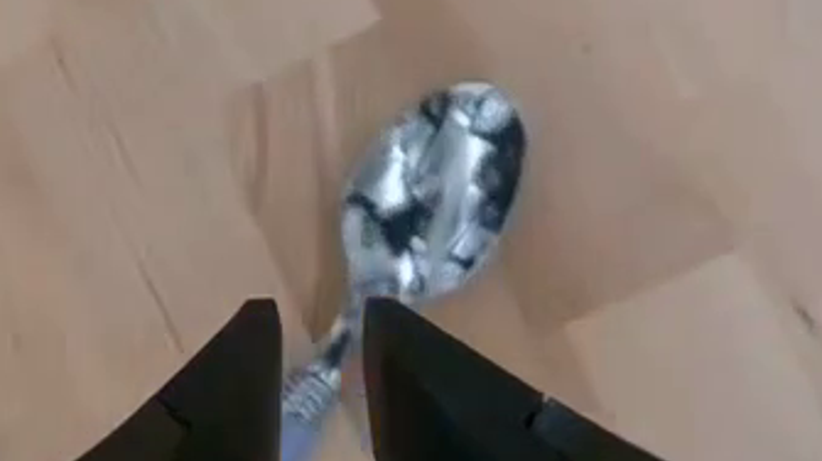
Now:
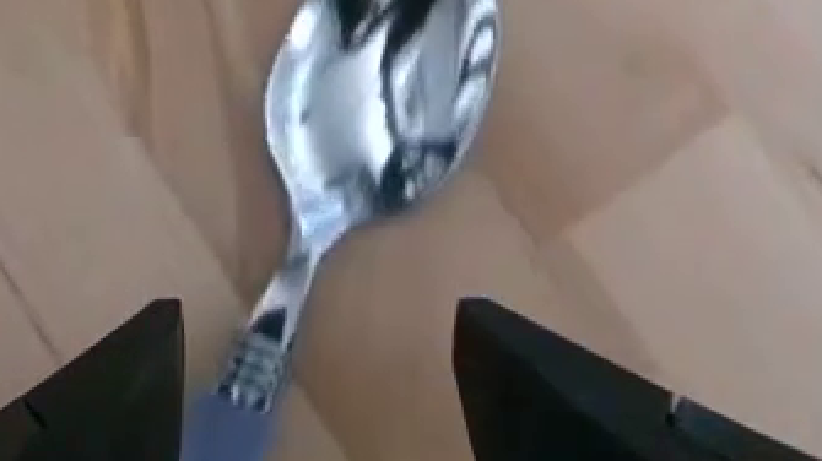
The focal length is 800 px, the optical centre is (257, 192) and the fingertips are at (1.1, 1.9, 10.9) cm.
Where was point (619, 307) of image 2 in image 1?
[595, 391]
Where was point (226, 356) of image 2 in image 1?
[296, 373]
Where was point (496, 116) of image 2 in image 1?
[527, 229]
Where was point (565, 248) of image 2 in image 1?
[562, 341]
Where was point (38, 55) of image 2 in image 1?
[190, 142]
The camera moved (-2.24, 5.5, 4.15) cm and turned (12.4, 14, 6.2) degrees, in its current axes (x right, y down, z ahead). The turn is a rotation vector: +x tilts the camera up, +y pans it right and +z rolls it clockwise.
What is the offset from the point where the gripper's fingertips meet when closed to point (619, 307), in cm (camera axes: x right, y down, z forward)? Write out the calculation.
In image 1: (595, 391)
Lens distortion: small
Corrected for the turn = (595, 391) rotated by (-12.4, -14, -6.2) degrees = (426, 537)
Parallax in y = 537 − 307 = 230 px
Pixels from centre = 537 − 192 = 345 px
Depth = (focal length × move down − pixels from centre × move ahead) ÷ parallax = (800 × 5.5 − 345 × 4.15) ÷ 230 = (4400 − 1431.75) ÷ 230 = 2968.25 ÷ 230 = 12.9 cm
Right of the camera = (x − centre x) × depth ÷ focal length = (619 − 257) × 12.9 ÷ 800 = 5.8 cm
Down from the camera = (y − centre y) × depth ÷ focal length = (307 − 192) × 12.9 ÷ 800 = 1.9 cm
From the fingertips = (right, down, depth) − fingertips = (5.8, 1.9, 12.9) − (1.1, 1.9, 10.9) = (4.7, 0.0, 2.0) cm
Between the fingers? no
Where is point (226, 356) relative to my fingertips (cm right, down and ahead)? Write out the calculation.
In image 1: (296, 373)
Lens distortion: small
Corrected for the turn = (296, 373) rotated by (-12.4, -14, -6.2) degrees = (125, 578)
Parallax in y = 578 − 356 = 222 px
Pixels from centre = 578 − 192 = 386 px
Depth = (focal length × move down − pixels from centre × move ahead) ÷ parallax = (800 × 5.5 − 386 × 4.15) ÷ 222 = (4400 − 1601.9) ÷ 222 = 2798.1 ÷ 222 = 12.6 cm
Right of the camera = (x − centre x) × depth ÷ focal length = (226 − 257) × 12.6 ÷ 800 = -0.5 cm
Down from the camera = (y − centre y) × depth ÷ focal length = (356 − 192) × 12.6 ÷ 800 = 2.6 cm
From the fingertips = (right, down, depth) − fingertips = (-0.5, 2.6, 12.6) − (1.1, 1.9, 10.9) = (-1.6, 0.7, 1.7) cm
Between the fingers? maybe
